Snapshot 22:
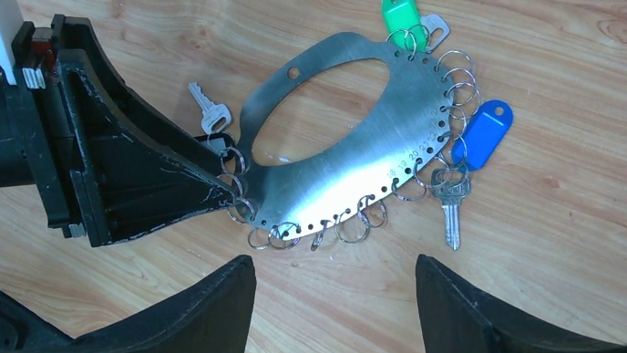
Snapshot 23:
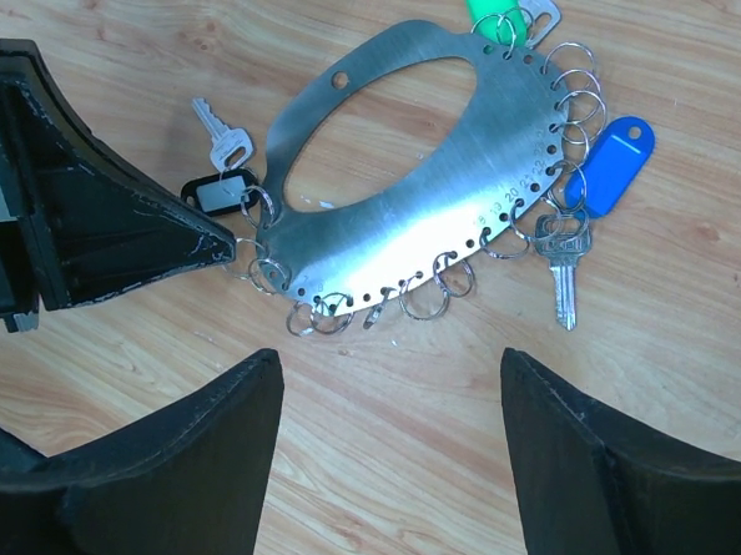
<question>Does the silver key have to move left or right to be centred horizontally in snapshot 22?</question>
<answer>left</answer>
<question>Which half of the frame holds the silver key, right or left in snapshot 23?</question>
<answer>left</answer>
